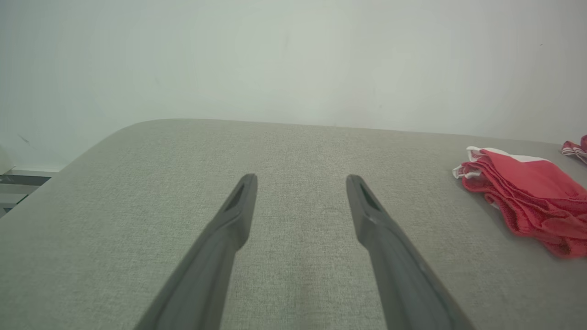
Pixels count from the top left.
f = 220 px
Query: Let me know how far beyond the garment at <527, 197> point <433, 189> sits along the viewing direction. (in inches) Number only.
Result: 2.5
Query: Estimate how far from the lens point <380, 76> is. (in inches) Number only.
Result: 22.3
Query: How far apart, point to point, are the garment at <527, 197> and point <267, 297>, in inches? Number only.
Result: 10.7
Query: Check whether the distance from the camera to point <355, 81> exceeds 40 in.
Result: no
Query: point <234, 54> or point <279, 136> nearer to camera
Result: point <279, 136>
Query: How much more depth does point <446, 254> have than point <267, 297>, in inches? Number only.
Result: 1.4
